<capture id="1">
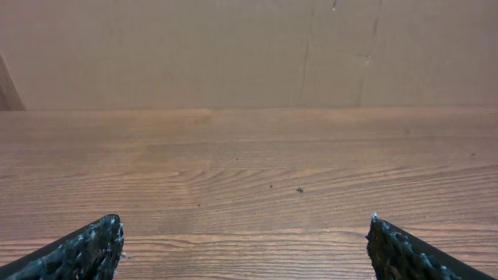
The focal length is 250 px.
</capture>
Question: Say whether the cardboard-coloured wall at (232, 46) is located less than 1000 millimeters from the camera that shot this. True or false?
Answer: true

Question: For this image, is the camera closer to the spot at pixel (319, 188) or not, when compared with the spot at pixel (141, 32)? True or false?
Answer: true

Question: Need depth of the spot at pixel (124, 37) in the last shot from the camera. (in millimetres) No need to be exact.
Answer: 541 millimeters, roughly.

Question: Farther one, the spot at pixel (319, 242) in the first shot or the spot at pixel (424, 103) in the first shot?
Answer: The spot at pixel (424, 103) in the first shot, by depth.

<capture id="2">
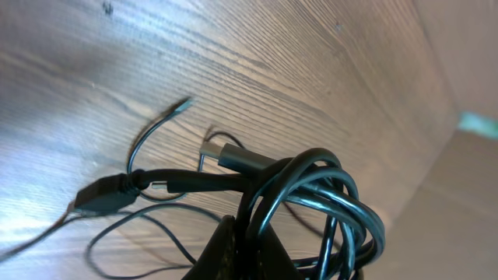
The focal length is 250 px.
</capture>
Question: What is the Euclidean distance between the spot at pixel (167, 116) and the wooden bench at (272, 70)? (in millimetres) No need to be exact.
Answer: Best guess: 156 millimeters.

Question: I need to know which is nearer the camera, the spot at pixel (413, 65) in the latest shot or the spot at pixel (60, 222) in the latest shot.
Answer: The spot at pixel (60, 222) in the latest shot is closer to the camera.

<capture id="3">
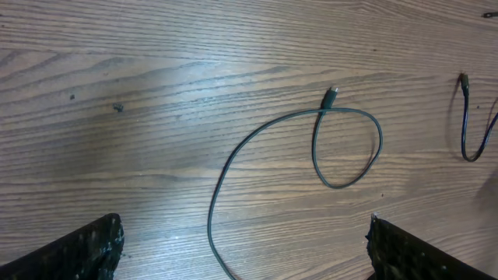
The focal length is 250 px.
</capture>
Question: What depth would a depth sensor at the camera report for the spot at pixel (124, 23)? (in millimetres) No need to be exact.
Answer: I'd say 253 millimeters.

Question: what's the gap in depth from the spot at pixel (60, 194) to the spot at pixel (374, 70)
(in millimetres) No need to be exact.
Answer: by 104 millimeters

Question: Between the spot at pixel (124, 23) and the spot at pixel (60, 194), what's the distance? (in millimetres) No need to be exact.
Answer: They're about 185 millimeters apart.

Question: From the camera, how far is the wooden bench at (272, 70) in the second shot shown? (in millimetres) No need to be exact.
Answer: Its depth is about 357 millimeters.

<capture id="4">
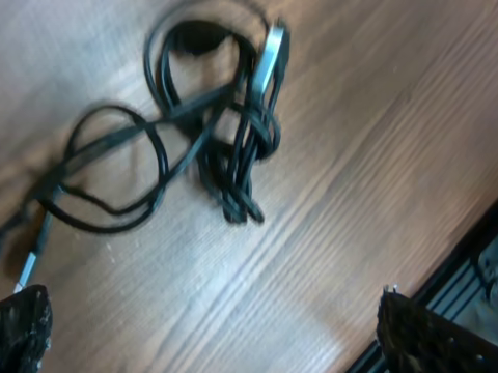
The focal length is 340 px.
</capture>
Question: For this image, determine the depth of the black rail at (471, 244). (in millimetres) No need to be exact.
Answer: 402 millimeters or so.

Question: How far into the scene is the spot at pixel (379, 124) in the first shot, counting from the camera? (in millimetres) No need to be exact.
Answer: 548 millimeters, roughly.

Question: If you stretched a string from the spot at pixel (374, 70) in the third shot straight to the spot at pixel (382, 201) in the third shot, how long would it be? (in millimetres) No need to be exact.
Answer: That's roughly 201 millimeters.

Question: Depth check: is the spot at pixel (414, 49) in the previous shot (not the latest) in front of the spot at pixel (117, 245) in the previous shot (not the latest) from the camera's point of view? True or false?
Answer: false

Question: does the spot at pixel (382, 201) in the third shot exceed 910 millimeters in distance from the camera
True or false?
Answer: false

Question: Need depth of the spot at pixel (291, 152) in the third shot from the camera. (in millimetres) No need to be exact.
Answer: About 335 millimeters from the camera.

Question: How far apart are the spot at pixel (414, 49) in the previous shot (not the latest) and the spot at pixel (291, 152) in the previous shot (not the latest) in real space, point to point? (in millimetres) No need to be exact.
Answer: They're about 249 millimeters apart.

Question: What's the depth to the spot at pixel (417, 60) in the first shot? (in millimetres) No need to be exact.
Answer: Looks like 593 millimeters.

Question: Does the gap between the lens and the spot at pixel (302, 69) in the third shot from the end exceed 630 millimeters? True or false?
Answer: false

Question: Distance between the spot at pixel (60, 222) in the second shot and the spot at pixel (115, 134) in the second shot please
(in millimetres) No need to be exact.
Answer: roughly 121 millimeters

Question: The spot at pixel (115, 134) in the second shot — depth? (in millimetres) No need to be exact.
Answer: That's 282 millimeters.

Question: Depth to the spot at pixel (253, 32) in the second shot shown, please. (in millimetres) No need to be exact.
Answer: Close to 320 millimeters.

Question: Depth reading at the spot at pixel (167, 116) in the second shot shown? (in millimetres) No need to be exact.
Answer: The camera is 304 millimeters from the spot at pixel (167, 116) in the second shot shown.

